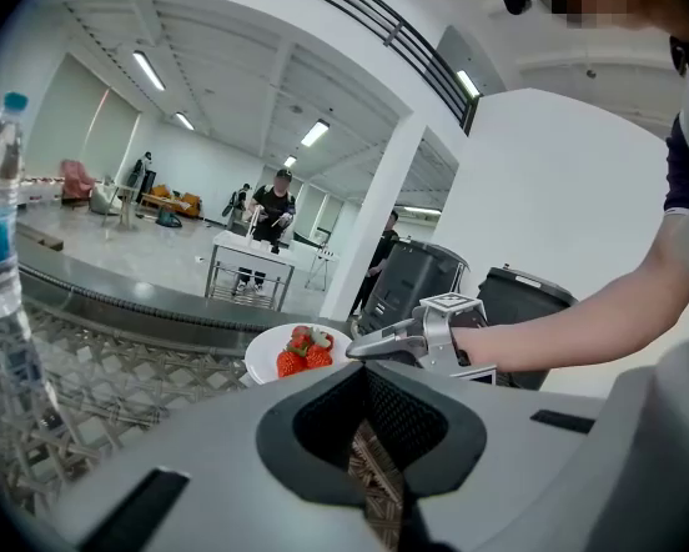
The plate at pixel (267,356) — depth? 0.24 meters
Compute the depth of the spot at (267,108) in camera coordinates. 2.28 meters
Please tell me the depth of the spot at (496,357) as seen from the camera. 0.15 meters
